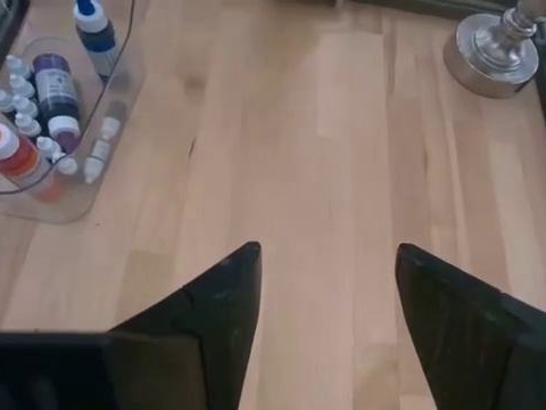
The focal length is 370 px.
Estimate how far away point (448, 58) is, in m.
0.534
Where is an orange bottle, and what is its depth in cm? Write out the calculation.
Location: (11, 154)
Edge pixels: (0, 173), (27, 139)
Apparent size = √((27 - 0)² + (173 - 139)²) = 43 px
Physical size ≈ 3.7 cm
Distance from the camera = focal length × physical size / apparent size = 370 × 3.7 / 43 = 31.8 cm
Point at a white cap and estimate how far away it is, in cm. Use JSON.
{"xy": [26, 124], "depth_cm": 36.4}
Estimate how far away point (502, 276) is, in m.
0.427
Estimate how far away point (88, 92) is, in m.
0.433
